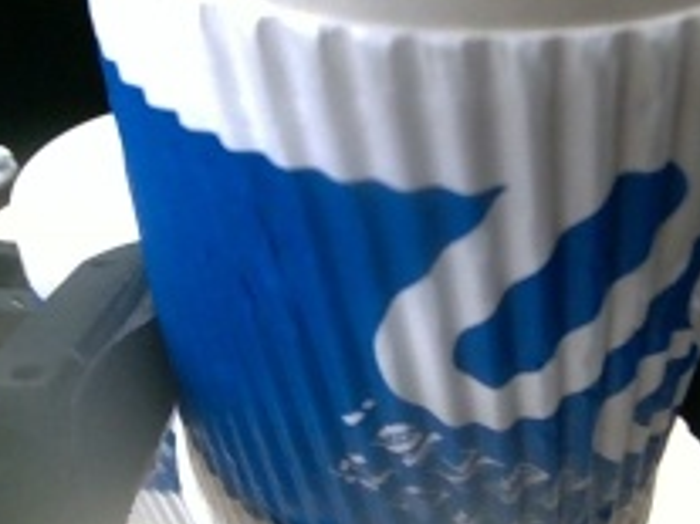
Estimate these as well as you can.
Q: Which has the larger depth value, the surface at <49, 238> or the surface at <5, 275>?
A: the surface at <5, 275>
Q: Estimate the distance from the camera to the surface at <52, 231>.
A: 6.1 in
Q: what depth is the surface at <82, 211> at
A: 6.2 in
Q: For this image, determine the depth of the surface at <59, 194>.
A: 6.4 in
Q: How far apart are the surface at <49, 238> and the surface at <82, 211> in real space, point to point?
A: 0.4 in
